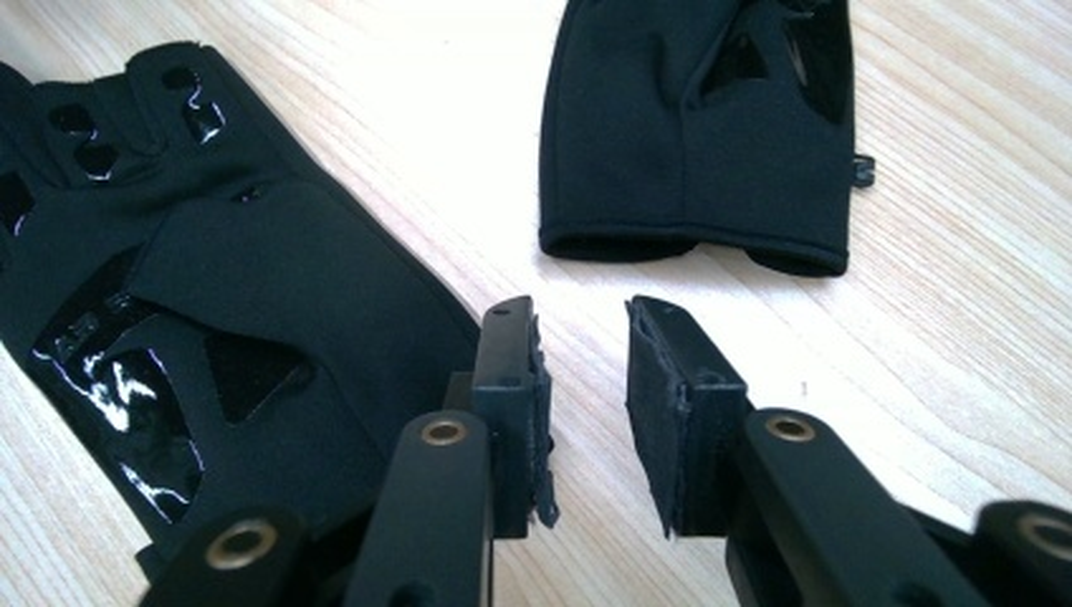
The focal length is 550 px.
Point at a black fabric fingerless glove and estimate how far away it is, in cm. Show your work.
Position in the image: (699, 135)
Edge pixels: (542, 131), (853, 138)
Size in the image = sqrt((853 - 542)^2 + (138 - 131)^2) = 311 px
Physical size: about 9.7 cm
Depth = focal length * physical size / size in the image = 550 * 9.7 / 311 = 17.2 cm
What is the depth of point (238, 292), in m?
0.148
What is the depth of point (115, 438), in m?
0.139
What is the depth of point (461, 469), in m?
0.063
